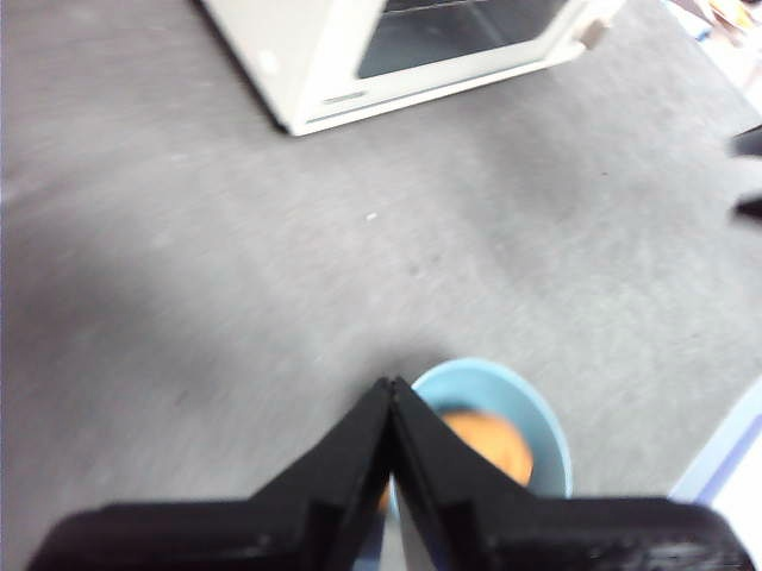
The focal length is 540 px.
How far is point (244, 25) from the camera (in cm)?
39.7
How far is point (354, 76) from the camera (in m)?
0.387
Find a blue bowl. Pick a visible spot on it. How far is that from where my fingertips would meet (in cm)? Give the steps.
Where the fingertips would meet: pixel (394, 415), depth ≈ 12.3 cm
Blue bowl: pixel (461, 383), depth ≈ 35.5 cm
Ahead = object depth - fingertip depth = 35.5 - 12.3 = 23.2 cm
Right of the fingertips ≈ 4.6 cm
Down from the fingertips ≈ 3.5 cm
Straight-line distance = √(ahead² + right² + down²) = √(23.2² + 4.6² + 3.5²) = 23.9 cm
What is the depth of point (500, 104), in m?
0.562
